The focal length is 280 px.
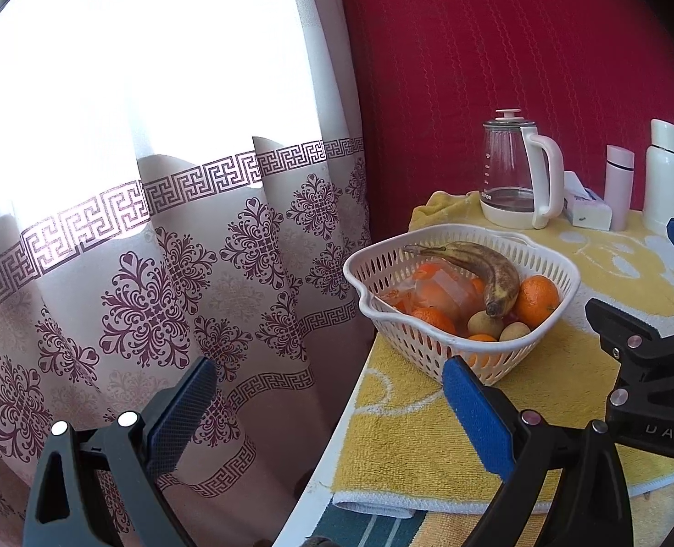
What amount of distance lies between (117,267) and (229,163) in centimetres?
21.6

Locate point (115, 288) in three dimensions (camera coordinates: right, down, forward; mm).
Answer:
(-226, 14, 223)

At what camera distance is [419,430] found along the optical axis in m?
0.15

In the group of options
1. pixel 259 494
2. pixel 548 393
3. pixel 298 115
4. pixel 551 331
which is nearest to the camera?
pixel 548 393

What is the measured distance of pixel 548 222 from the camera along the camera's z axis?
1.337 ft

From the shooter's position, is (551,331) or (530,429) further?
(551,331)

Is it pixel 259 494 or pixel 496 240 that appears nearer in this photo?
pixel 496 240

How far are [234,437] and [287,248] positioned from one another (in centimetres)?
40.4

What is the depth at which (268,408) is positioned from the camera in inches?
21.47

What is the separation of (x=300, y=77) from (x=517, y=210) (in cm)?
59.0

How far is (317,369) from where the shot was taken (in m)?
0.75

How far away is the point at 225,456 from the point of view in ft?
1.09

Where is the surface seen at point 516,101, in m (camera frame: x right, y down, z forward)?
(0.574, -0.549, 0.637)

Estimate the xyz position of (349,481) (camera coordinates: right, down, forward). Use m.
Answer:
(0.008, 0.115, 0.125)

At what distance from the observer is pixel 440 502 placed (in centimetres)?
10.4

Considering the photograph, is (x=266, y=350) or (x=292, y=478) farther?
(x=292, y=478)

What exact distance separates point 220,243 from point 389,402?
0.34 meters

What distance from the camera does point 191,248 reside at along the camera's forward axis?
15.69 inches

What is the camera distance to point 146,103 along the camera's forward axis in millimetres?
293

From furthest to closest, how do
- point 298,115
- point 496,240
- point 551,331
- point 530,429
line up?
point 298,115, point 496,240, point 551,331, point 530,429

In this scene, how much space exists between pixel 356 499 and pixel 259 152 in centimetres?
58.2

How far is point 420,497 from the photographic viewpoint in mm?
110

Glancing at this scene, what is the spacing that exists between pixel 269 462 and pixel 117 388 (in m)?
0.48
